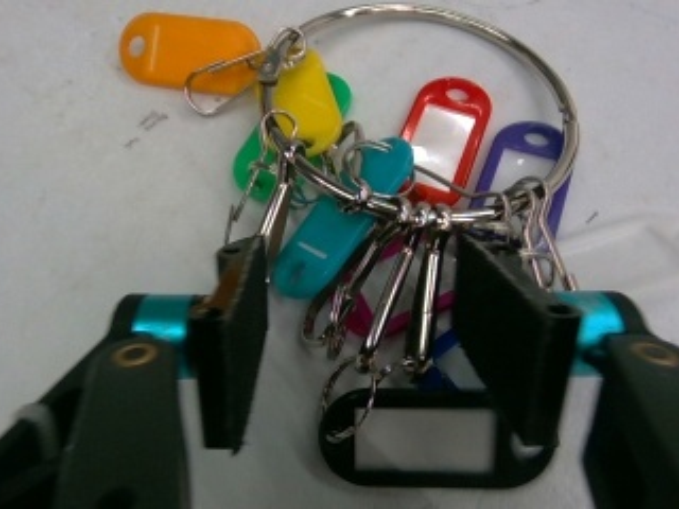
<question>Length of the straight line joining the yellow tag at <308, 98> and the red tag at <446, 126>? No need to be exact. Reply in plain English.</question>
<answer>approx 40 mm</answer>
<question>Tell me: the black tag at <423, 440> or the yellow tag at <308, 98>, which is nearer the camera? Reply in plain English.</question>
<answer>The black tag is nearer.</answer>
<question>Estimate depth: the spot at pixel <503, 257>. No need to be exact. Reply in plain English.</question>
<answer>Somewhere near 80 mm.</answer>
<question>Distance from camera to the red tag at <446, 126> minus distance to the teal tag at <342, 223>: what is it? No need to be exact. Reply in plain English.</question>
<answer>That's about 26 mm.</answer>
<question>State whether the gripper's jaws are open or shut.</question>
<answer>Open</answer>
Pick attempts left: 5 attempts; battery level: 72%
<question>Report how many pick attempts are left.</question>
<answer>There are 5 pick attempts left.</answer>
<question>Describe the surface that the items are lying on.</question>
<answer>They are lying on a plain, whitish surface with a few small dark marks.</answer>
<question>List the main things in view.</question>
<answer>A large metal ring, several colourful plastic tags, metal clips and the two black jaws of a gripper are in view.</answer>
